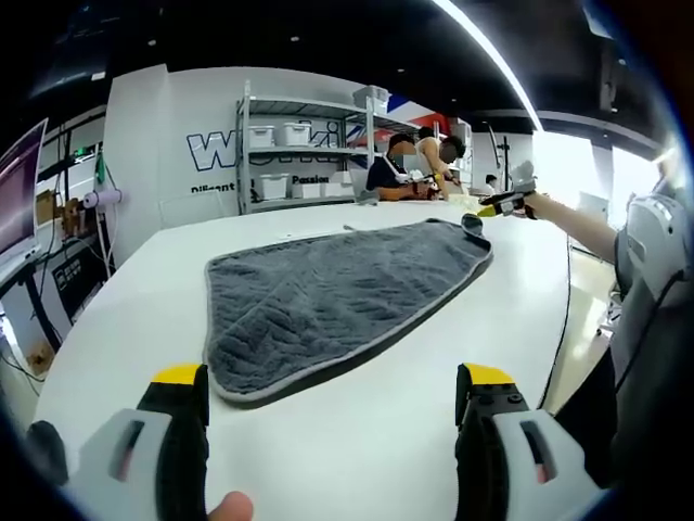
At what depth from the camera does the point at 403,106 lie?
404.1 centimetres

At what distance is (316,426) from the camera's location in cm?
12.2

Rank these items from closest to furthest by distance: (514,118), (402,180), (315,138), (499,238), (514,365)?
(514,365) → (499,238) → (402,180) → (315,138) → (514,118)

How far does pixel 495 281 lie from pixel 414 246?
0.178 m

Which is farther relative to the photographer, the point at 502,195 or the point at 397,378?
the point at 502,195

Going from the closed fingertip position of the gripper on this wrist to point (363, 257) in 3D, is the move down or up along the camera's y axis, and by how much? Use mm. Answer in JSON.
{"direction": "up", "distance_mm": 61}

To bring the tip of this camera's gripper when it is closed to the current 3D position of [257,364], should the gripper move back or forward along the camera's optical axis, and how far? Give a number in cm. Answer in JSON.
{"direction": "forward", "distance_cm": 3.2}

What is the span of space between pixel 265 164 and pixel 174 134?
1.389 meters

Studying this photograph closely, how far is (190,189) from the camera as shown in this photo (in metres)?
2.312

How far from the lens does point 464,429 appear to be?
0.060m

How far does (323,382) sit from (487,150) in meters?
6.672

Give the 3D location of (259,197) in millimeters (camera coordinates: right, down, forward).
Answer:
(-1016, -807, 2556)

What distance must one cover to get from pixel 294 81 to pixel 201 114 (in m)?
1.474

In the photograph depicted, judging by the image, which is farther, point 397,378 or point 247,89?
point 247,89

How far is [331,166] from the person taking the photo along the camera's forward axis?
338.7cm

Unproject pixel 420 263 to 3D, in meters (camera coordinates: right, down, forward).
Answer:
(0.124, -0.002, 0.361)

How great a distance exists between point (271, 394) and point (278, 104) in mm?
3006

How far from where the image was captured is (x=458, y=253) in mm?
394

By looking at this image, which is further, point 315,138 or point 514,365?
point 315,138

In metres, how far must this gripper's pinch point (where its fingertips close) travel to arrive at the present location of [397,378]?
0.070

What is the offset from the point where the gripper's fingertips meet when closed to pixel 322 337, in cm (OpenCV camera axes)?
(-1.6, 1.3, 6.9)

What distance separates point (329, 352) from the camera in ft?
0.577

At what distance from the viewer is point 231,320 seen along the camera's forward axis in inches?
8.16

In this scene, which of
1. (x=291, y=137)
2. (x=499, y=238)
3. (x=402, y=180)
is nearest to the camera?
(x=499, y=238)

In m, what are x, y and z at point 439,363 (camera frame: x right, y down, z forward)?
(0.082, 0.085, 0.172)

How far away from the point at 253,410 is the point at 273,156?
10.641 ft

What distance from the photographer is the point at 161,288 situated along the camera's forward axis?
30.7 cm
